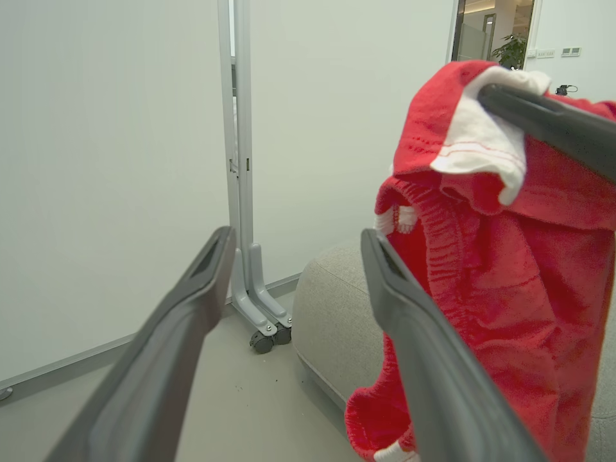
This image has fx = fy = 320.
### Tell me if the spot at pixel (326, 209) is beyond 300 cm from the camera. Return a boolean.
false

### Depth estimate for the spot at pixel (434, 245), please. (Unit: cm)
13.9 cm

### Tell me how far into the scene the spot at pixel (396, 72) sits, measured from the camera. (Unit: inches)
45.2 in

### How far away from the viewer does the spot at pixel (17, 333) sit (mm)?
604 mm

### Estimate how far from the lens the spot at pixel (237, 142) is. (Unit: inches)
32.4 in

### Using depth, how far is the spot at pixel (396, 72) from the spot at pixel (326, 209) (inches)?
22.5 in

